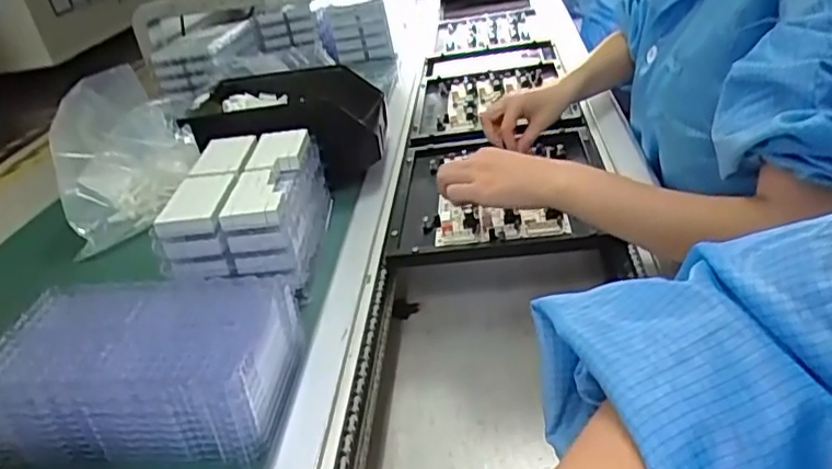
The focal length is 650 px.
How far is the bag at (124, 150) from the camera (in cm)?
77.8
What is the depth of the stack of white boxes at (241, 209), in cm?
68.2
